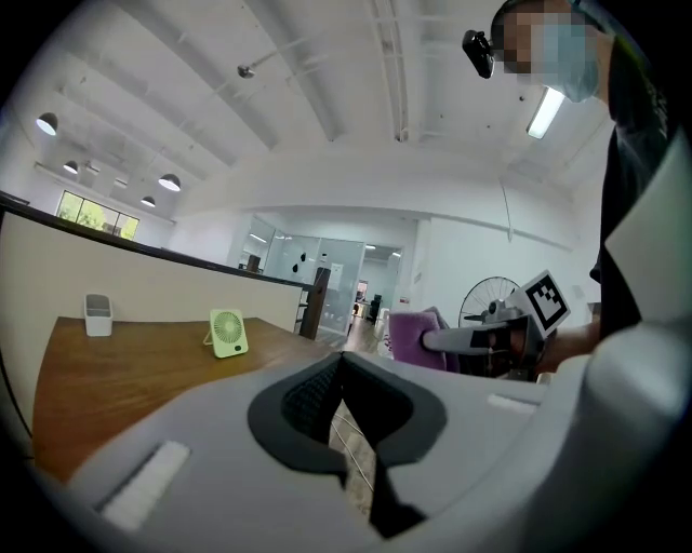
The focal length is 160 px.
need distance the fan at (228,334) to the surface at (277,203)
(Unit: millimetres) 2681 mm
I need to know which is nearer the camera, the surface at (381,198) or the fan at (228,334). the fan at (228,334)
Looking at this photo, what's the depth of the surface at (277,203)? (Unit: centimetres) 261 cm
